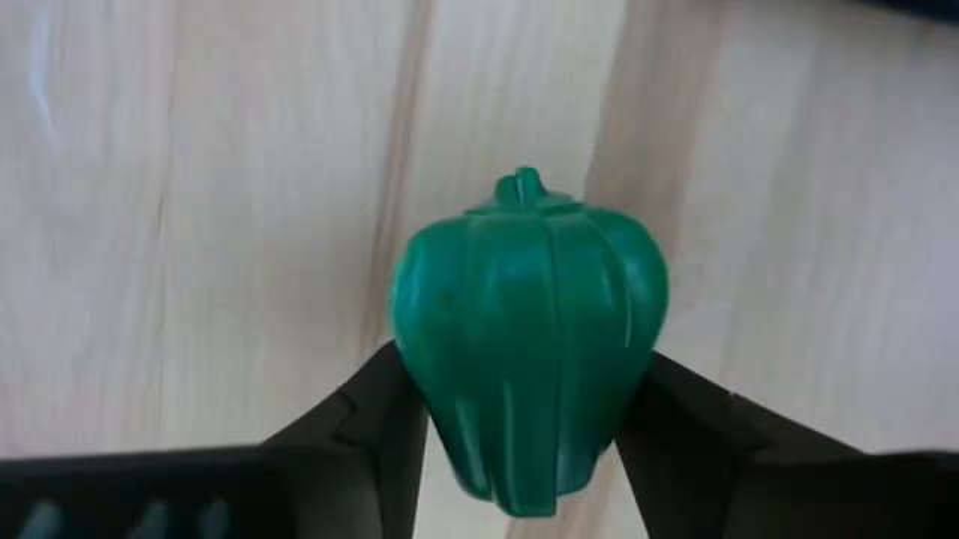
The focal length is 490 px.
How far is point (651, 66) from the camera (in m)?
0.113
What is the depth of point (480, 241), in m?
0.084
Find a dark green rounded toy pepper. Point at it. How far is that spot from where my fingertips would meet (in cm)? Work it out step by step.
Where the fingertips would meet: pixel (528, 358), depth ≈ 11.0 cm
Dark green rounded toy pepper: pixel (531, 297), depth ≈ 8.1 cm
Forward = object depth − fingertip depth = 8.1 − 11.0 = -2.9 cm
Right of the fingertips ≈ -0.2 cm
Down from the fingertips ≈ -1.5 cm
Total distance = √(forward² + right² + down²) = √((-2.9)² + (-0.2)² + (-1.5)²) = 3.3 cm
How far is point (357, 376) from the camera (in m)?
0.082
